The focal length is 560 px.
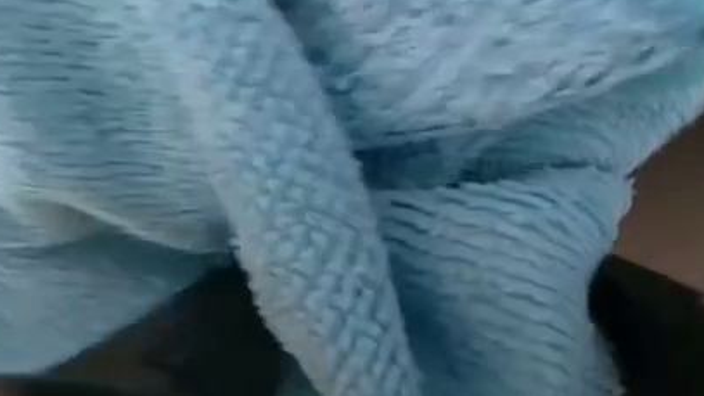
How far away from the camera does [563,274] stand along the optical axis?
0.075m

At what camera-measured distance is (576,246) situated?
0.075m

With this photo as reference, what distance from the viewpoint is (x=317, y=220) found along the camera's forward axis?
71 millimetres

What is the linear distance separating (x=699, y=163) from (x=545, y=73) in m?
0.050

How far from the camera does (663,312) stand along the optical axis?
0.071 meters

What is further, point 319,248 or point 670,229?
point 670,229

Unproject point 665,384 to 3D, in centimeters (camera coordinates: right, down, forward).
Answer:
(3.9, 2.3, 7.0)

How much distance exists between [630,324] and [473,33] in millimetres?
45

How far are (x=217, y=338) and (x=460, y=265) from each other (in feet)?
0.108

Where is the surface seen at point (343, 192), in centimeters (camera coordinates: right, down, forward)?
(-0.1, -0.1, 7.1)

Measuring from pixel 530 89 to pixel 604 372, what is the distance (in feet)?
0.139

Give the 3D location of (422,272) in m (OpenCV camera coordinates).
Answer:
(0.010, 0.010, 0.077)

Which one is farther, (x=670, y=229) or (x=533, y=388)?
(x=670, y=229)

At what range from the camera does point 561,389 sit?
0.077m

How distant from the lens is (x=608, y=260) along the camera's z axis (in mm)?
88

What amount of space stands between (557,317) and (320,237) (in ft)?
0.111

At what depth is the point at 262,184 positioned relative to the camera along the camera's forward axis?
0.227 ft

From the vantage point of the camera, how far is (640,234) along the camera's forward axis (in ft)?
0.364

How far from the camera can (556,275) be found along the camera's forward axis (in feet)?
0.246

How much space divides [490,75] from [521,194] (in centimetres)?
1.7
